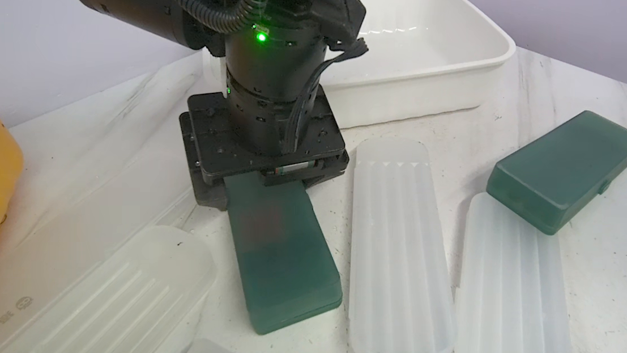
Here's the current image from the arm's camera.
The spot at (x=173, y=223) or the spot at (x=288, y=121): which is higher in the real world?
The spot at (x=288, y=121).
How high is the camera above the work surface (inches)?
Roughly 10 inches.
